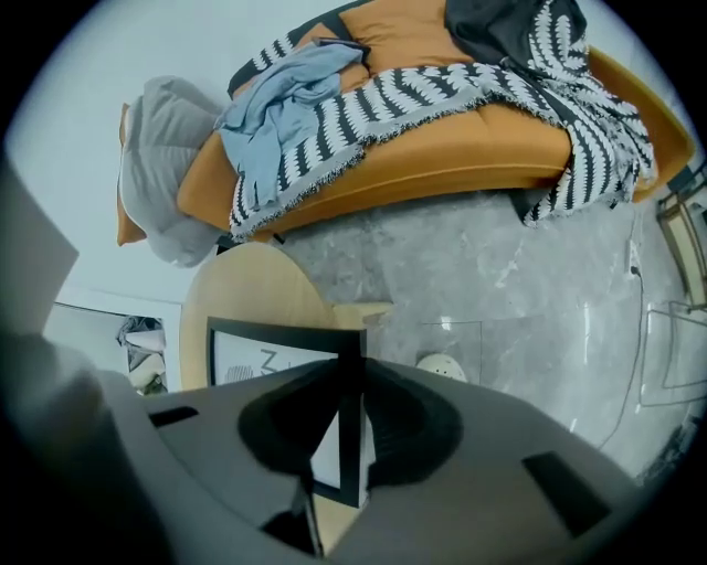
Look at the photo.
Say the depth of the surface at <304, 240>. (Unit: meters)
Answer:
Estimated at 0.787 meters.
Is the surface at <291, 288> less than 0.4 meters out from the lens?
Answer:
yes
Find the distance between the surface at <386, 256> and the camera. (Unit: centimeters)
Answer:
The surface at <386, 256> sits about 59.6 centimeters away.
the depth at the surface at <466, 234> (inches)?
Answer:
Roughly 19.1 inches from the viewpoint.
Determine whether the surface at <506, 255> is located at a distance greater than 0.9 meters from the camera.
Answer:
no
